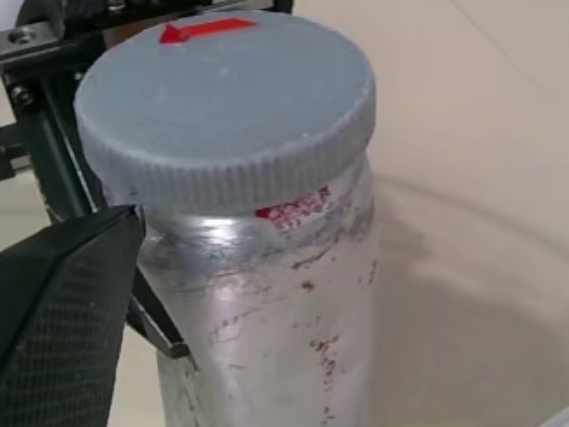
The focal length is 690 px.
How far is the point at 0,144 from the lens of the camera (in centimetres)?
18.2

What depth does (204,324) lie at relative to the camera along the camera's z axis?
0.125 meters

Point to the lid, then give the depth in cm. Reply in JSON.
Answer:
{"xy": [227, 114], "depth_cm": 11.3}

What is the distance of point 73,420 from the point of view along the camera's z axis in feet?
0.252

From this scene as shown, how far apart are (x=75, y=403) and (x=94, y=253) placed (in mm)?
18

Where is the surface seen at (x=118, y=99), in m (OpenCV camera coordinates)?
(-0.029, -0.020, 0.118)

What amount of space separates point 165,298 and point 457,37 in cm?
38.8

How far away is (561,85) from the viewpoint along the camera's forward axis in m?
0.415

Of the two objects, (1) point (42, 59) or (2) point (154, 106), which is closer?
(2) point (154, 106)

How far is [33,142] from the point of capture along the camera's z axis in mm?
167

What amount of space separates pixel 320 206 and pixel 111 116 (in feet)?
0.124

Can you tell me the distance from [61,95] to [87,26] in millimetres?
18

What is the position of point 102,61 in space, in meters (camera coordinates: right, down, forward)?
(-0.034, -0.029, 0.128)

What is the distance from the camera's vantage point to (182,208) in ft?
0.356

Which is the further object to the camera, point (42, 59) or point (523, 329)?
point (523, 329)

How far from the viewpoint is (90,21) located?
162 millimetres

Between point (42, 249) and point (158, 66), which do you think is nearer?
point (42, 249)

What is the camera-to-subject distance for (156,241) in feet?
0.383
